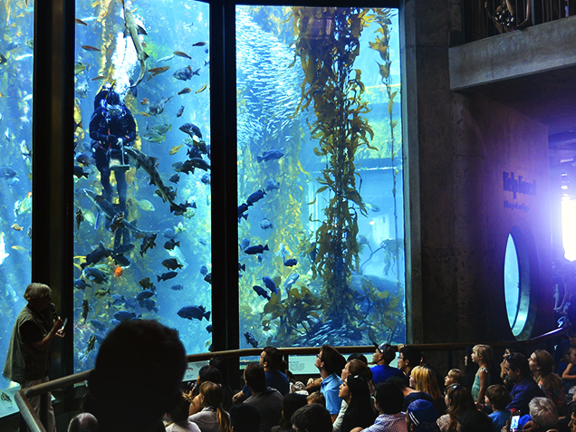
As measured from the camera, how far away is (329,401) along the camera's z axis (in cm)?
618

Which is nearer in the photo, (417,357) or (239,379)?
(417,357)

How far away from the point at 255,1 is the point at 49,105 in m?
3.19

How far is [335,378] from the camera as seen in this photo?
637 centimetres

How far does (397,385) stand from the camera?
4.81 metres

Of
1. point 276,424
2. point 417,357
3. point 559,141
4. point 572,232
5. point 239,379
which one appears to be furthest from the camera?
point 572,232

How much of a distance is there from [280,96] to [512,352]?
4918mm

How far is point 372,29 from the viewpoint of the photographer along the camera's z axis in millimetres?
9894

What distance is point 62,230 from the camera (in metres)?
7.80

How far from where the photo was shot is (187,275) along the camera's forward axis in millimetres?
9201

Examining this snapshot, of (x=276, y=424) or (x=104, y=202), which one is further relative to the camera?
(x=104, y=202)

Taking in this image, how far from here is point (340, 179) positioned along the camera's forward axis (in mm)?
9776

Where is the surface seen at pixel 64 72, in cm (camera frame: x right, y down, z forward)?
(-242, -155, 810)

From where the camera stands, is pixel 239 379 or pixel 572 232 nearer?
pixel 239 379

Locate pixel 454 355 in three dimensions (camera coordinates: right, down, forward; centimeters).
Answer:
(218, 183, 934)

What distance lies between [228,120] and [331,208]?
1.78 meters

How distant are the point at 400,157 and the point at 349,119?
872mm

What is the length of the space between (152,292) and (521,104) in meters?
5.92

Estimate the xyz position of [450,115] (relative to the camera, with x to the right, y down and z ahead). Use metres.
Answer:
(2.18, -1.34, 9.61)

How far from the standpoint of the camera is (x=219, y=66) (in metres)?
9.41

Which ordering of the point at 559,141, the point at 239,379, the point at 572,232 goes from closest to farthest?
the point at 239,379, the point at 559,141, the point at 572,232

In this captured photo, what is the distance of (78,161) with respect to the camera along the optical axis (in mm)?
8272

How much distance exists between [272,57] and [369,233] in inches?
105
